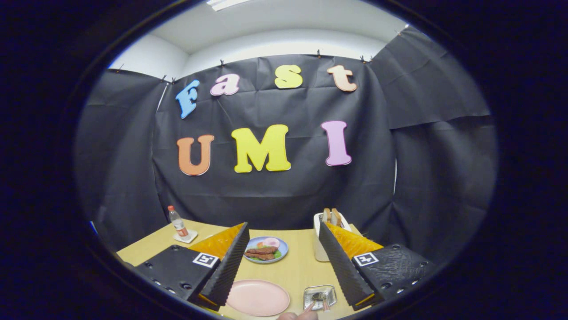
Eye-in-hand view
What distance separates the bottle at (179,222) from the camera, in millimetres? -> Somewhere near 472 mm.
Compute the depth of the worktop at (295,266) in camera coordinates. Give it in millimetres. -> The camera is 400 mm from the worktop at (295,266).
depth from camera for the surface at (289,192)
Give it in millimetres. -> The surface at (289,192) sits about 786 mm away.
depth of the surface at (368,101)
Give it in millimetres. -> 738 mm from the camera.
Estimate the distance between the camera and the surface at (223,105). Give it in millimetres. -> It's about 791 mm away.
